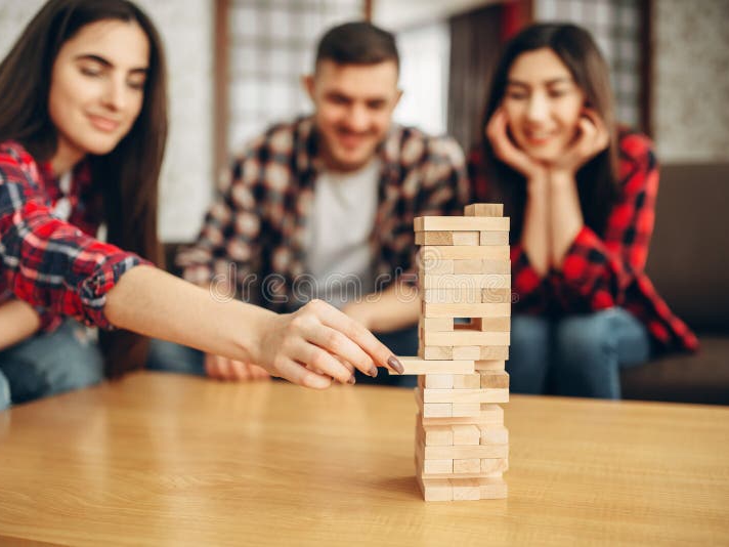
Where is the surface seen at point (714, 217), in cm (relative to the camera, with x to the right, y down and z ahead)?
(102, -16, 193)

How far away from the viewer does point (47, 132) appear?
125 cm

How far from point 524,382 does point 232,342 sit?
0.95 meters

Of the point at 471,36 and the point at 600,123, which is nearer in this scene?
the point at 600,123

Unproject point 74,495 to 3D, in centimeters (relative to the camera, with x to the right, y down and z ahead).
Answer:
(-32, 24, 72)

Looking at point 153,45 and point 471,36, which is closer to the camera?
point 153,45

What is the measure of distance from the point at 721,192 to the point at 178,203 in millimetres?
2381

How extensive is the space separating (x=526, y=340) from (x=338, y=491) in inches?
35.2

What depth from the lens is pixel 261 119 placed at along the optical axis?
3.61 m

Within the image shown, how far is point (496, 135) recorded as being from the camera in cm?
160

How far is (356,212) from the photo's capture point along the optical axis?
1.85m

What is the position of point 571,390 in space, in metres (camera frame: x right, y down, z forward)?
(0.48, 0.27, 1.52)

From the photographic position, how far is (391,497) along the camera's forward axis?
0.73 meters

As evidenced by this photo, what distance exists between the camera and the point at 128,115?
4.21ft

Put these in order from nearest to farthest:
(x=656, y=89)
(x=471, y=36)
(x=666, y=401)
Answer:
1. (x=666, y=401)
2. (x=656, y=89)
3. (x=471, y=36)

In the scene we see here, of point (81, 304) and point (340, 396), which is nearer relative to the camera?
point (81, 304)

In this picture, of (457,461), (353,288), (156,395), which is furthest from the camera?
(353,288)

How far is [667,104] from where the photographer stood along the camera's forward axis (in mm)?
3865

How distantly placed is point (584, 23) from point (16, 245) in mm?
3839

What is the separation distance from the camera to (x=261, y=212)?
1.84m

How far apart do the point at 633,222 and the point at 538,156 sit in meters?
0.28

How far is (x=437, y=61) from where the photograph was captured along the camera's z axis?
23.1 ft

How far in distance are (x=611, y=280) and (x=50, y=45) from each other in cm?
126
